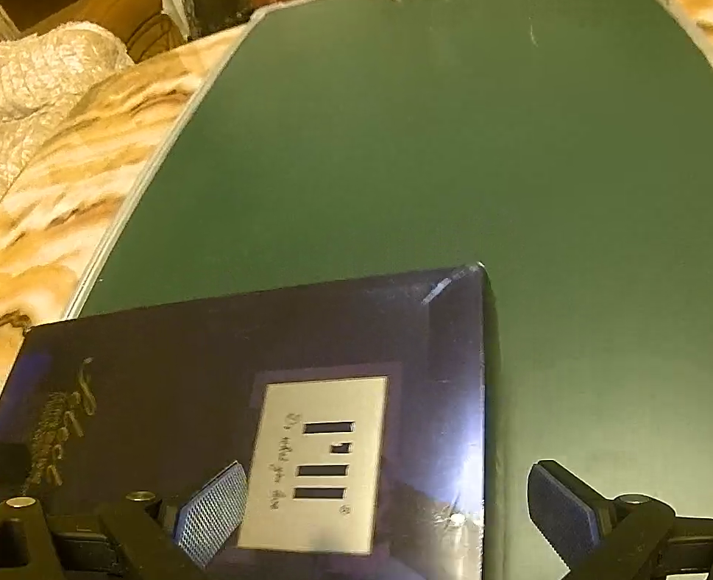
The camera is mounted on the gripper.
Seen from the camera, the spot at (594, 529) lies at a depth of 8.6 centimetres.
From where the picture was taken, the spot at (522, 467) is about 23.5 centimetres away.
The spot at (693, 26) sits 44.9 centimetres from the camera.
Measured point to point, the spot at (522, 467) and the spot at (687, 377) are 9.7 centimetres apart.
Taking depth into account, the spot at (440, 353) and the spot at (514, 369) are 9.7 centimetres apart.
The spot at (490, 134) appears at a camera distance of 40.5 centimetres.
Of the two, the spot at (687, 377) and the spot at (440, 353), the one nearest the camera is the spot at (440, 353).
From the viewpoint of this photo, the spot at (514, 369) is 27.0 centimetres away.
